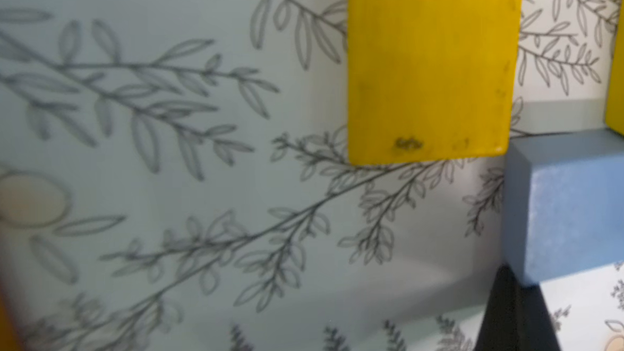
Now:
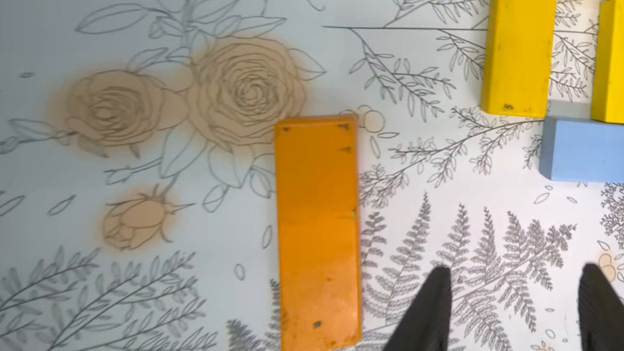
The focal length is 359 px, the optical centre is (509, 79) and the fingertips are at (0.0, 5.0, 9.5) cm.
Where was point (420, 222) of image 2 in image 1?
out of view
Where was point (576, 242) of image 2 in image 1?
[568, 333]
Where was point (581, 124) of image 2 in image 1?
[587, 162]
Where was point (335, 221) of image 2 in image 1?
out of view
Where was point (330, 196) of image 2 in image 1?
out of view
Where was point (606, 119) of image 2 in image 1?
out of view
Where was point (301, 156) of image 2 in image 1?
out of view
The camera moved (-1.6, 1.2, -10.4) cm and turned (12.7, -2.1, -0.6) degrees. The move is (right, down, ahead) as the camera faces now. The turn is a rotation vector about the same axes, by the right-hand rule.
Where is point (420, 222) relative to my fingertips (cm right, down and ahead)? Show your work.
Match in image 1: out of view, so can't triangulate
Depth by eye: about 16.7 cm
Right of the camera: about -4.1 cm
Down from the camera: about 6.3 cm
From the fingertips = (right, down, depth) - fingertips = (-4.1, 6.3, 16.7) - (0.0, 5.0, 9.5) = (-4.1, 1.3, 7.2) cm
Between the fingers? no
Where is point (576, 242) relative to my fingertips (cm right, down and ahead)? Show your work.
Match in image 1: (568, 333)
Lens distortion: small
With the camera's turn undone = (568, 333) rotated by (-12.7, 2.1, 0.6) degrees = (593, 481)
Disparity in y = 481 - 242 = 239 px
Pixels from centre = 481 - 79 = 402 px
Depth = (focal length * move down - pixels from centre * move ahead) / disparity = (359 * 1.2 - 402 * (-10.4)) / 239 = (430.8 - (-4180.8)) / 239 = 4611.6 / 239 = 19.3 cm
Right of the camera: about 3.6 cm
Down from the camera: about 8.2 cm
From the fingertips = (right, down, depth) - fingertips = (3.6, 8.2, 19.3) - (0.0, 5.0, 9.5) = (3.6, 3.2, 9.8) cm
Between the fingers? no
